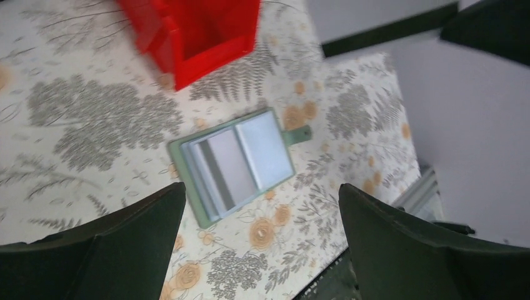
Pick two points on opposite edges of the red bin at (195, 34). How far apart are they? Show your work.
True size: about 12.9 cm
Edges: (136, 45), (254, 45)
Size in pixels = 254 - 136 = 118 px
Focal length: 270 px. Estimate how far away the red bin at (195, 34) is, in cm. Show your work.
Depth = focal length * true size / size in pixels = 270 * 12.9 / 118 = 29.5 cm
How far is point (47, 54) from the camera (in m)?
0.232
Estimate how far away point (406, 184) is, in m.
0.613
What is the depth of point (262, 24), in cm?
39.0
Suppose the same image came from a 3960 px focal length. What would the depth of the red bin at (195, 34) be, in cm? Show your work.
Depth = focal length * true size / size in pixels = 3960 * 12.9 / 118 = 432.9 cm
